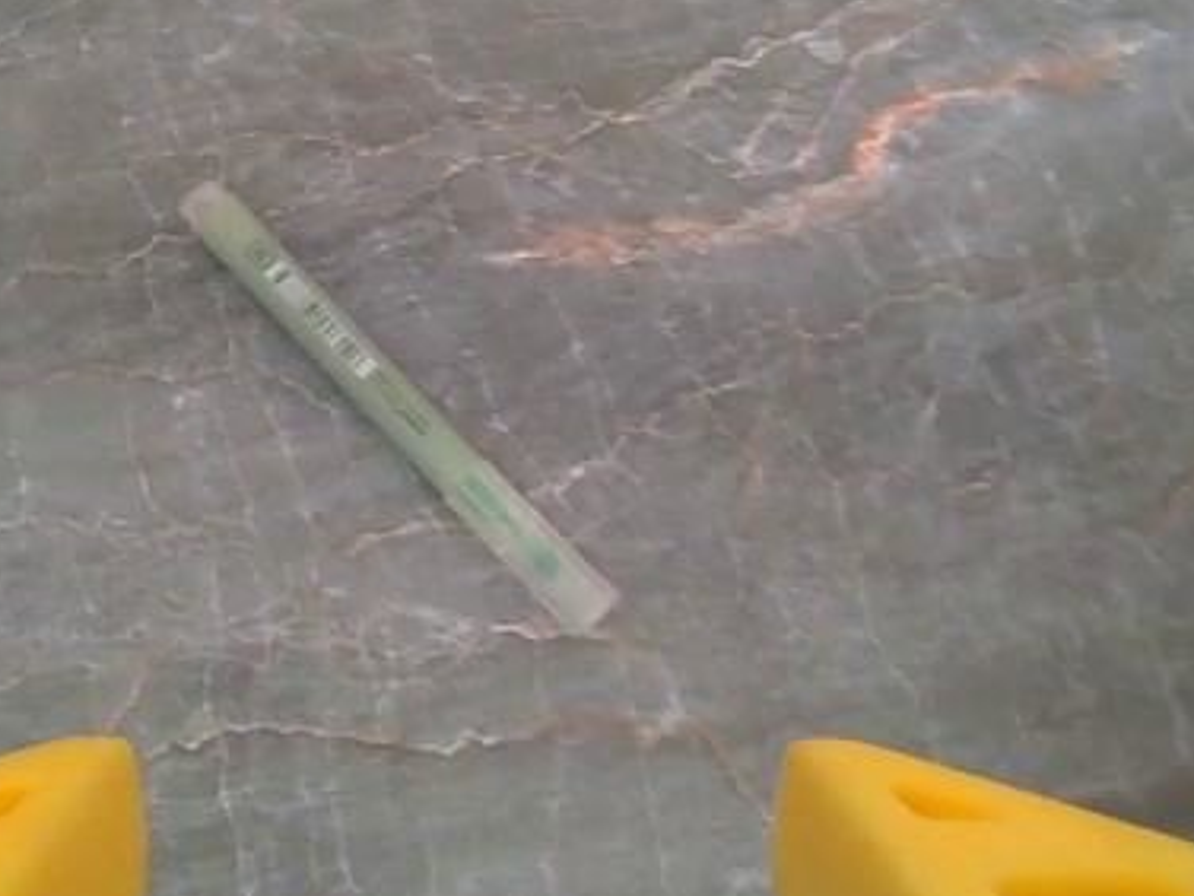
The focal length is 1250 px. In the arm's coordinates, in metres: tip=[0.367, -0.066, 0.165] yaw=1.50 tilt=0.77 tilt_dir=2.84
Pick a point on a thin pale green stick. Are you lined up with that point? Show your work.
Thin pale green stick: at (395, 405)
Where the gripper would land, going straight down: (301, 749)
Error right in the picture ~ 0.017 m
Error up in the picture ~ 0.068 m
Picture right, in the arm's axes = (cos(yaw), sin(yaw)) = (cos(1.50), sin(1.50)) = (0.071, 0.997)
Picture up, in the arm's axes = (-sin(yaw), cos(yaw)) = (-0.997, 0.071)
Move = error right * picture right + error up * picture up = 0.017 * (0.071, 0.997) + 0.068 * (-0.997, 0.071) = (-0.067, 0.022) m
Target = tip + move = (0.367, -0.066) + (-0.067, 0.022) = (0.300, -0.044) m
Distance to move = sqrt((-0.067)**2 + 0.022**2) = 0.071 m
Lined up (within 0.02 m)? 0.071 >= 0.02, so no
